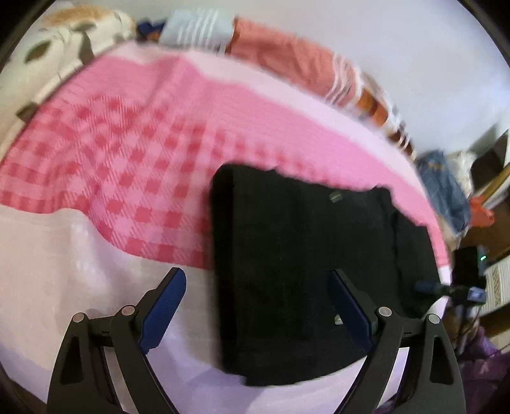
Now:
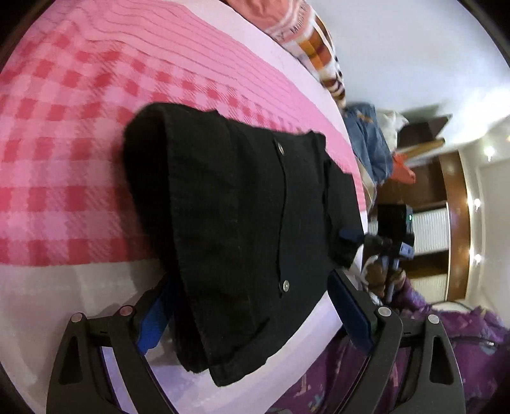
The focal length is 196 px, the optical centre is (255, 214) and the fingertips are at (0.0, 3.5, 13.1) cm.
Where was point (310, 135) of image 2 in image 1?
[375, 190]
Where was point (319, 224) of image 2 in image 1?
[387, 270]
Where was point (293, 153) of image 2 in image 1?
[353, 205]
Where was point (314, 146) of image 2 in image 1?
[379, 200]
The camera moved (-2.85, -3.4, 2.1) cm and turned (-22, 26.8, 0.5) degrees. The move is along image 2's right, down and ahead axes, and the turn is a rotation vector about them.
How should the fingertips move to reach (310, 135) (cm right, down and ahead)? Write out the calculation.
Match in image 1: (375, 190)
Lens distortion: too large to triangulate
Depth: about 29.3 cm
Right of the camera: about 9.0 cm
Down from the camera: about -13.0 cm
From the fingertips = (right, down, depth) - fingertips = (9.0, -13.0, 29.3) - (0.0, 3.5, 13.1) = (9.0, -16.5, 16.2) cm
If I closed now, would that point be between the fingertips? no
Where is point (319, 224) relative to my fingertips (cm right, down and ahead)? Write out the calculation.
Match in image 1: (387, 270)
Lens distortion: too large to triangulate
Depth: about 25.4 cm
Right of the camera: about 8.7 cm
Down from the camera: about 1.3 cm
From the fingertips = (right, down, depth) - fingertips = (8.7, 1.3, 25.4) - (0.0, 3.5, 13.1) = (8.7, -2.2, 12.3) cm
If I closed now, would that point be between the fingertips? no
